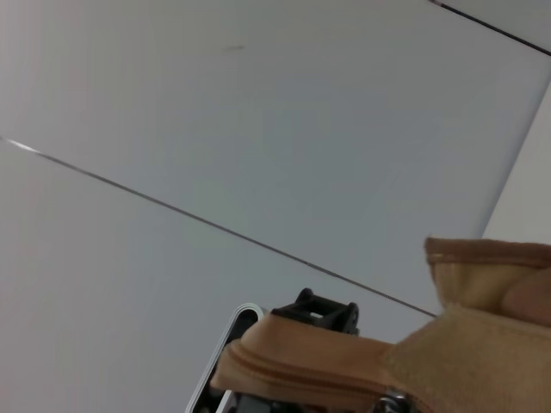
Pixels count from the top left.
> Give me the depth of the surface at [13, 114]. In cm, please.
Approximately 72.1 cm.
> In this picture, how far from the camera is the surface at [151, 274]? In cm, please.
Its depth is about 73.6 cm.
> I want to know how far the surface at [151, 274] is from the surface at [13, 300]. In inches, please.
Around 7.6 in.
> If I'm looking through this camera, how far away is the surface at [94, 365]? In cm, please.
Maybe 73.8 cm.
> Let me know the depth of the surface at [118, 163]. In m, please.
It's 0.728 m away.
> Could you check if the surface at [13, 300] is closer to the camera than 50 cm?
no
